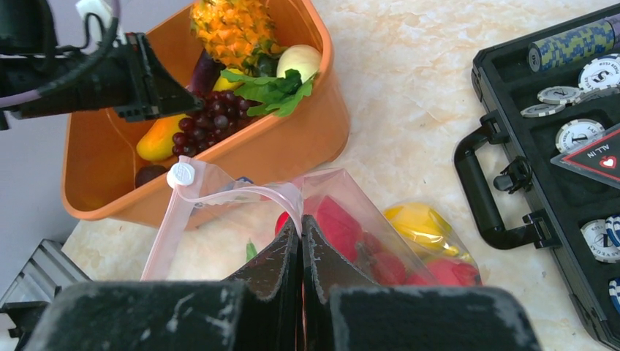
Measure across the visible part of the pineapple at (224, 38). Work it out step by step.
Physical size ≈ 9.9 cm
Edge pixels: (197, 38), (276, 38)
Apparent size = 276 - 197 = 79 px
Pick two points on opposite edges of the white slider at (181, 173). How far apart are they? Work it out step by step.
Physical size ≈ 1.4 cm
Edge pixels: (170, 171), (194, 176)
Apparent size = √((194 - 170)² + (176 - 171)²) = 25 px
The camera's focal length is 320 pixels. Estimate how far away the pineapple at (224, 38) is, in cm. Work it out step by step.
Depth = focal length × physical size / apparent size = 320 × 9.9 / 79 = 40.1 cm
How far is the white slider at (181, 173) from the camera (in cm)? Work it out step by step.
Depth = focal length × physical size / apparent size = 320 × 1.4 / 25 = 17.9 cm
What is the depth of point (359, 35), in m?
0.542
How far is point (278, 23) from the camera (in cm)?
46.2
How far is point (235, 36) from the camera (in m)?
0.390
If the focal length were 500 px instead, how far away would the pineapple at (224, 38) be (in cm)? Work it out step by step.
Depth = focal length × physical size / apparent size = 500 × 9.9 / 79 = 62.7 cm
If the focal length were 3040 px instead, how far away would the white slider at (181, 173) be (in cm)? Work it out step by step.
Depth = focal length × physical size / apparent size = 3040 × 1.4 / 25 = 170.2 cm
